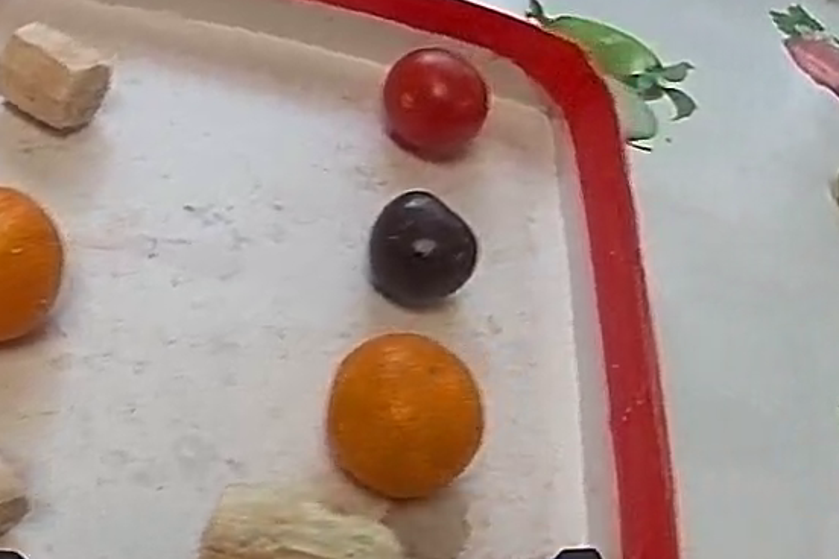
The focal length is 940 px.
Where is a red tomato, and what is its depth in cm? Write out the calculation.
Location: (435, 104)
Opposite edges: (383, 81), (483, 124)
Span in the image = sqrt((483 - 383)^2 + (124 - 81)^2) = 109 px
Actual span ≈ 3.2 cm
Depth = focal length * actual span / span in the image = 940 * 3.2 / 109 = 27.6 cm
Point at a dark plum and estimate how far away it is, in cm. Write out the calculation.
Location: (423, 248)
Opposite edges: (381, 297), (453, 211)
Span in the image = sqrt((453 - 381)^2 + (297 - 211)^2) = 112 px
Actual span ≈ 2.8 cm
Depth = focal length * actual span / span in the image = 940 * 2.8 / 112 = 23.5 cm
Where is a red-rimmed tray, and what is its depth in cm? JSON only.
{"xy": [617, 301], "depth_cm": 23.4}
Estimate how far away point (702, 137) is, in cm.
32.6
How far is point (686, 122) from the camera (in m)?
0.33
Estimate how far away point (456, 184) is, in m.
0.27
